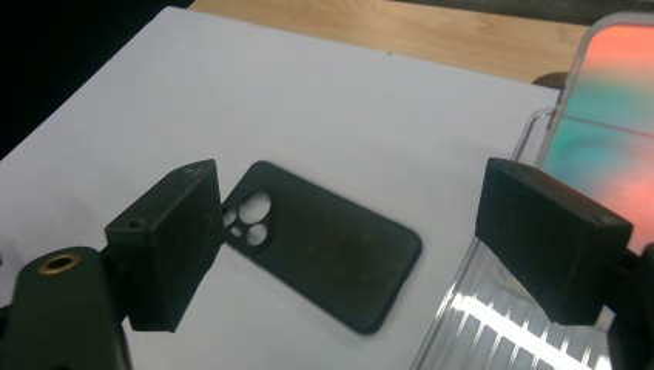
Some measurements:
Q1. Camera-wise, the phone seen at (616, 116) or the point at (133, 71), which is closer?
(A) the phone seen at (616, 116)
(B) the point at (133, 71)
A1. A

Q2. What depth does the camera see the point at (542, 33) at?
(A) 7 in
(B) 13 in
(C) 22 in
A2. B

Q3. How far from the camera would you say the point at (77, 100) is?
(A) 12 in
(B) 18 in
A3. B

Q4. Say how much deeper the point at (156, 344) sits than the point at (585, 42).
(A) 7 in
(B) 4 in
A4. B

